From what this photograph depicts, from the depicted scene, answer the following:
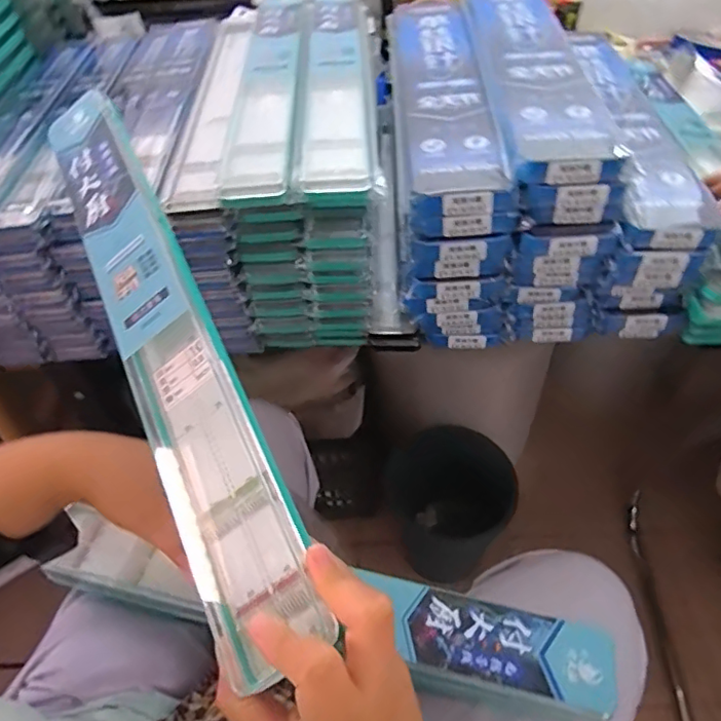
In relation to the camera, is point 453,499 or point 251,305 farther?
point 453,499

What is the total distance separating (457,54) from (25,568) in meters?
0.638

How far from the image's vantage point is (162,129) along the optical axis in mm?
590

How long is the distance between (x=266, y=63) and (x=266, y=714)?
1.918 feet

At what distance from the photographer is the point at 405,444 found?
1.086 metres

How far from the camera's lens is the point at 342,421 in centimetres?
102.5

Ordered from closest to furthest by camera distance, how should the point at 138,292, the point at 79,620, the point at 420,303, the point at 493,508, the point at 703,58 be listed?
the point at 138,292, the point at 79,620, the point at 420,303, the point at 703,58, the point at 493,508

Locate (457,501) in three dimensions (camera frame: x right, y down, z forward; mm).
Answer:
(189, 275, 1127)

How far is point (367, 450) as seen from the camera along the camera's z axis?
43.63 inches

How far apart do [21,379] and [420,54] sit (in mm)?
881

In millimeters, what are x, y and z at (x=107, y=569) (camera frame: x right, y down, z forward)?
(-204, 168, 469)

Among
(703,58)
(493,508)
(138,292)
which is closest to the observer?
(138,292)

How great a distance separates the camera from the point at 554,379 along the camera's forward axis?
1.503 metres

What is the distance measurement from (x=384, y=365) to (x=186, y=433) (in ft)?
2.426

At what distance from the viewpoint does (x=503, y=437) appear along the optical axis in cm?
106.7

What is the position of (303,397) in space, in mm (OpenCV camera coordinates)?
(-112, 73, 1133)

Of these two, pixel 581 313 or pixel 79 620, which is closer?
pixel 79 620

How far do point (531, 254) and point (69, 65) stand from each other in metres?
0.694

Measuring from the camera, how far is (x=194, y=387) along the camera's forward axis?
33.9 cm

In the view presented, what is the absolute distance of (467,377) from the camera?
1.021 m

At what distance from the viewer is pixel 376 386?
3.544ft

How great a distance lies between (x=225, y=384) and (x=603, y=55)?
2.291 ft

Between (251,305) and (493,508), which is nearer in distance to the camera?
(251,305)
